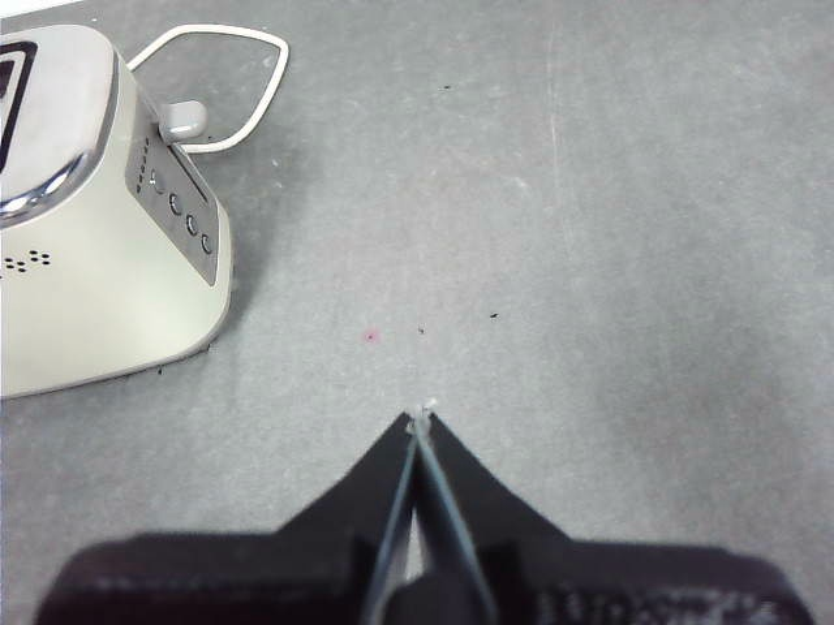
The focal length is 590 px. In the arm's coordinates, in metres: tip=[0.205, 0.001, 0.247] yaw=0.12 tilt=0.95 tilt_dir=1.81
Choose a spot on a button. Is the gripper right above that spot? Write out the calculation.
Button: at (158, 182)
Spot straight below the gripper: (487, 583)
Gap right in the picture: about -0.176 m
Gap up in the picture: about 0.201 m
Picture right, in the arm's axes = (cos(yaw), sin(yaw)) = (cos(0.12), sin(0.12)) = (0.993, 0.120)
Picture up, in the arm's axes = (-sin(yaw), cos(yaw)) = (-0.120, 0.993)
Move = gap right * picture right + gap up * picture up = -0.176 * (0.993, 0.120) + 0.201 * (-0.120, 0.993) = (-0.199, 0.178) m
Goal = tip + move = (0.205, 0.001) + (-0.199, 0.178) = (0.006, 0.179) m
Length of the move = sqrt((-0.199)^2 + 0.178^2) = 0.267 m
Lined up (within 0.02 m)? 0.267 >= 0.02, so no
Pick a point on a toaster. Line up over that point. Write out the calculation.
Toaster: at (117, 240)
Spot straight below the gripper: (487, 583)
Gap right in the picture: about -0.186 m
Gap up in the picture: about 0.154 m
Picture right, in the arm's axes = (cos(yaw), sin(yaw)) = (cos(0.12), sin(0.12)) = (0.993, 0.120)
Picture up, in the arm's axes = (-sin(yaw), cos(yaw)) = (-0.120, 0.993)
Move = gap right * picture right + gap up * picture up = -0.186 * (0.993, 0.120) + 0.154 * (-0.120, 0.993) = (-0.203, 0.131) m
Goal = tip + move = (0.205, 0.001) + (-0.203, 0.131) = (0.002, 0.132) m
Length of the move = sqrt((-0.203)^2 + 0.131^2) = 0.242 m
Already lined up (within 0.02 m)? 0.242 >= 0.02, so no
